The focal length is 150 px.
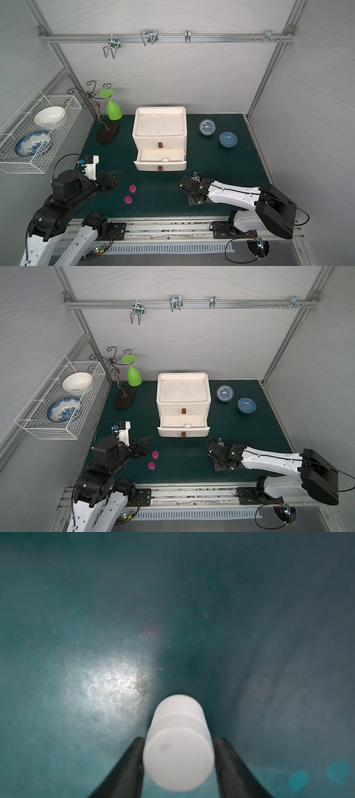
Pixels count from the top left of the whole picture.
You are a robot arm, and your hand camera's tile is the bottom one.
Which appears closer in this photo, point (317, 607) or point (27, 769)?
point (317, 607)

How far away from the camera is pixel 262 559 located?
0.280 ft

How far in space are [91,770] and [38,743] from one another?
1.69 inches

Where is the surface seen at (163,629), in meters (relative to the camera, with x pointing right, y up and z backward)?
(-0.009, 0.021, -0.093)

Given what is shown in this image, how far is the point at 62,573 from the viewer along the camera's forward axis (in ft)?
0.281

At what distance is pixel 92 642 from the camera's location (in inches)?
3.70

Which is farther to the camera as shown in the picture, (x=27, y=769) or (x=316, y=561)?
(x=27, y=769)

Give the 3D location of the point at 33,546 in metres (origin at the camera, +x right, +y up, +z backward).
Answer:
(-0.083, 0.063, -0.083)

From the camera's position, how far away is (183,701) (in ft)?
0.298

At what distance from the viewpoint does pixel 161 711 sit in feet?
0.284

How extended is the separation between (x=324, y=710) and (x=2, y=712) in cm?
22.6

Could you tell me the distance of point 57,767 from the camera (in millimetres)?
113

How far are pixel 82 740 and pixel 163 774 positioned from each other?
0.241ft

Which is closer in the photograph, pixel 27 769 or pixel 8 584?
pixel 8 584

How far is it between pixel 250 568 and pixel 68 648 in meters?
0.120

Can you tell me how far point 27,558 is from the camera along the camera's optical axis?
8.4 centimetres

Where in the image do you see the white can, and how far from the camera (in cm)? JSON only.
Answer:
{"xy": [178, 746], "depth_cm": 6.9}

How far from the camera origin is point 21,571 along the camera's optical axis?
8.5 centimetres
